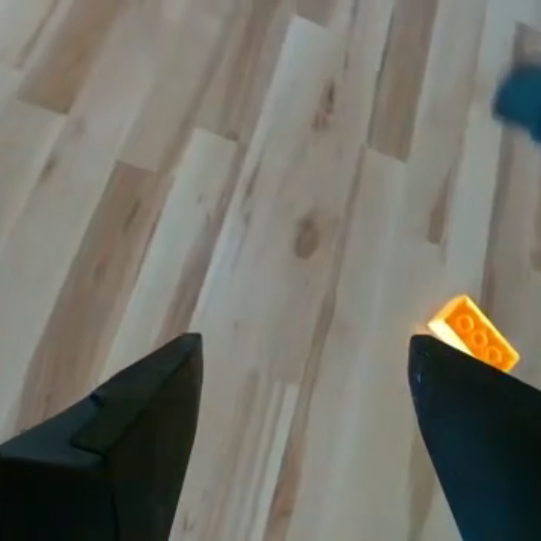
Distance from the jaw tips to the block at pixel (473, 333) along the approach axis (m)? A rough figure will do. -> 0.24 m
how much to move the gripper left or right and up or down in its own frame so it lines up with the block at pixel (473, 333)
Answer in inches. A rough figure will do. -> 6 in to the right and 5 in down
